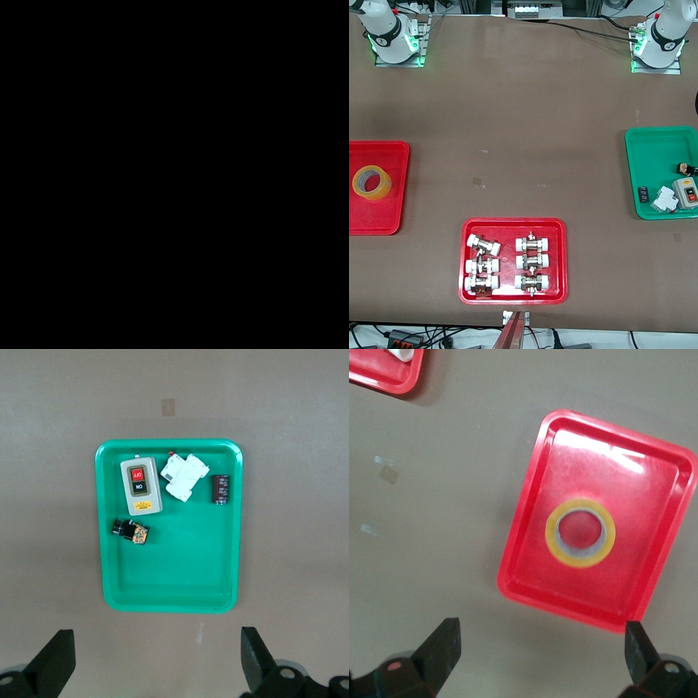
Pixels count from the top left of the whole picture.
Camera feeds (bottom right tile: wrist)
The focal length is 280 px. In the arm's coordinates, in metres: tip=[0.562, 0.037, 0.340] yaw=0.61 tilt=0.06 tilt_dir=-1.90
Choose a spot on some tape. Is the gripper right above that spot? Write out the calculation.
Tape: at (580, 533)
Spot straight below the gripper: (565, 529)
Offset right in the image ≈ 0.025 m
Offset up in the image ≈ -0.006 m
Image right, in the arm's axes = (cos(yaw), sin(yaw)) = (cos(0.61), sin(0.61)) = (0.820, 0.573)
Image up, in the arm's axes = (-sin(yaw), cos(yaw)) = (-0.573, 0.820)
Move = offset right × image right + offset up × image up = 0.025 × (0.820, 0.573) + (-0.006) × (-0.573, 0.820) = (0.024, 0.009) m
Goal = tip + move = (0.562, 0.037) + (0.024, 0.009) = (0.586, 0.046) m
Distance to move = √(0.024² + 0.009²) = 0.026 m
Lined up (within 0.02 m)? 0.026 ≥ 0.02, so no
